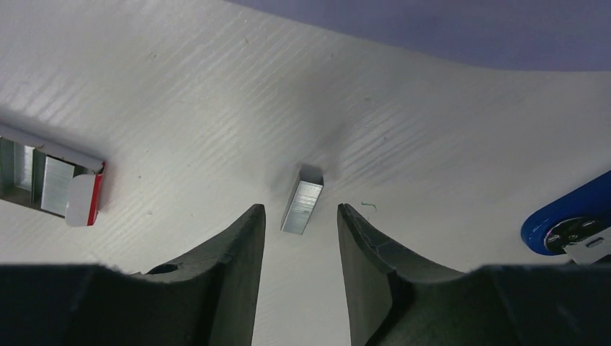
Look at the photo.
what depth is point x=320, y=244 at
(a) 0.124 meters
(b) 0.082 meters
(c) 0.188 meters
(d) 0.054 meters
(c) 0.188 meters

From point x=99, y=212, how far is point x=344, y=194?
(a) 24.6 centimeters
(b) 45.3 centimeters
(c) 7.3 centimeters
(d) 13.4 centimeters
(d) 13.4 centimeters

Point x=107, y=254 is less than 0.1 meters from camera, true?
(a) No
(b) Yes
(a) No

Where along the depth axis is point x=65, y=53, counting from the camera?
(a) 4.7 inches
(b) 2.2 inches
(a) 4.7 inches

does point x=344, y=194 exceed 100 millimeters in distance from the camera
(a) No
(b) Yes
(b) Yes

